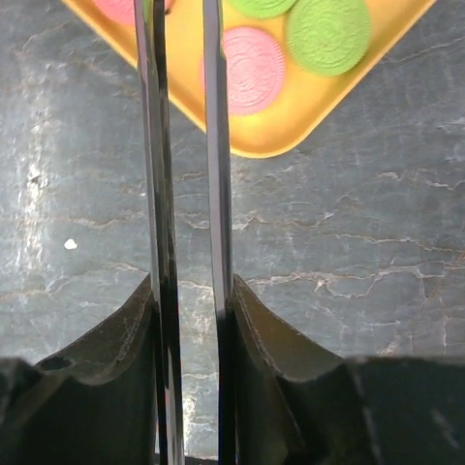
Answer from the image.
**Question:** Poking the green macaron located at (328,33) so it drifts toward the pink macaron located at (254,53): left or right side, as the camera sees it?
A) right
B) left
**Answer:** A

**Question:** From the camera's view, which of right or left makes the statement 'the green macaron located at (328,33) lies to the ___ of the pink macaron located at (254,53)' true?
A) right
B) left
**Answer:** A

